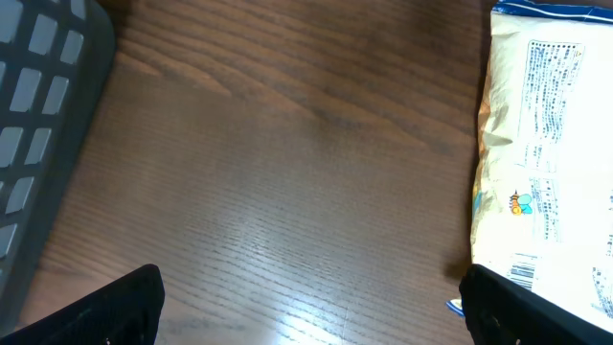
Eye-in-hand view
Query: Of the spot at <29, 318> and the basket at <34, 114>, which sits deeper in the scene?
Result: The spot at <29, 318>
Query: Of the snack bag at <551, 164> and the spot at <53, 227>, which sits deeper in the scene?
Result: The spot at <53, 227>
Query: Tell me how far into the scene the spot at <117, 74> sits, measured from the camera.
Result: 10.0 inches
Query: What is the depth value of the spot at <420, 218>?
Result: 9.6 inches
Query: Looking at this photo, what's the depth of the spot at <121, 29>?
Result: 9.9 inches
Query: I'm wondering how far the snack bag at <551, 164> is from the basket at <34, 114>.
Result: 13.9 inches
